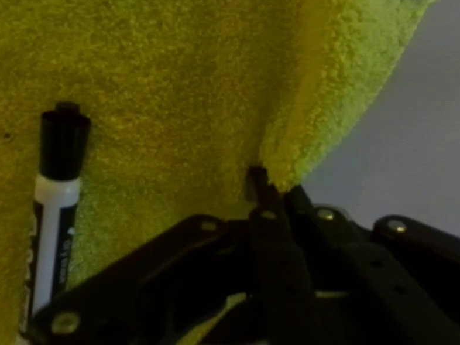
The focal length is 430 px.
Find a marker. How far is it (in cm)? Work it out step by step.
Pixel: (66, 126)
Opposite edges: (32, 218), (74, 222)
Apparent span = sqrt((74 - 32)**2 + (222 - 218)**2) = 42 px
Actual span ~ 1.6 cm
Distance from the camera = focal length * actual span / apparent span = 430 * 1.6 / 42 = 16.4 cm
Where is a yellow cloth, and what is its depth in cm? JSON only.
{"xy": [219, 32], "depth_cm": 15.6}
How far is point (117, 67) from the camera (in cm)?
16.1
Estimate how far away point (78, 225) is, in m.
0.183
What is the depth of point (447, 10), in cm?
15.7
